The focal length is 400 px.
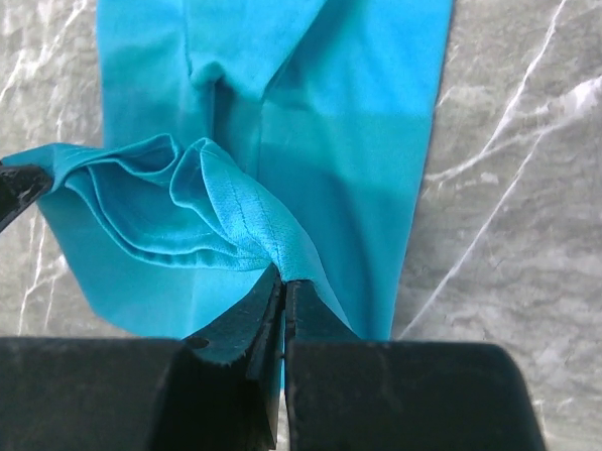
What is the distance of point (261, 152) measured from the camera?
0.790ft

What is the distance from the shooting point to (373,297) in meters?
0.239

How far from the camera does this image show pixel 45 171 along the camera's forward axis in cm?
21.0

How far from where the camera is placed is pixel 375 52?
0.209 meters

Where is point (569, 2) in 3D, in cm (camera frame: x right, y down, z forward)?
(12.4, -10.3, 18.0)

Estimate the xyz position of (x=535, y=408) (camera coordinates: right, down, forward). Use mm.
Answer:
(137, 106, 230)

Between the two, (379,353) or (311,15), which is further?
(311,15)

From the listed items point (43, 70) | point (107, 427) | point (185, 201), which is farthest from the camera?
point (43, 70)

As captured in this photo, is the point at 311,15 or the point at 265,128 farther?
the point at 265,128

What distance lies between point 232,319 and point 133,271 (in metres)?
0.211

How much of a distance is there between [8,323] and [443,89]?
437 millimetres

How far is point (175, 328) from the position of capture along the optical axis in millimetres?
281

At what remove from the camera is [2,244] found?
361 mm

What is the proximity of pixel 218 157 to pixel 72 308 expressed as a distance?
254 millimetres

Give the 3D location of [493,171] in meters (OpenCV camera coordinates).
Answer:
(0.102, -0.029, 0.208)

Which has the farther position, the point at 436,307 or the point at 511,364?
the point at 436,307

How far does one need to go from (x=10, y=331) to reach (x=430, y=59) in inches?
17.38

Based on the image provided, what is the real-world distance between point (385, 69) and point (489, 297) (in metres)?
0.139

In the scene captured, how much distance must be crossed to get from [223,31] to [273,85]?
0.142 feet

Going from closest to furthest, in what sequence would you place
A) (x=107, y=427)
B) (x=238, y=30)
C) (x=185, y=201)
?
(x=107, y=427), (x=185, y=201), (x=238, y=30)

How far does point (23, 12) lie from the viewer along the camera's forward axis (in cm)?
29.0

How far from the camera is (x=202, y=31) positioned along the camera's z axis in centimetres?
21.9

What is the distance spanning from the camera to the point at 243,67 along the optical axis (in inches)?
8.10
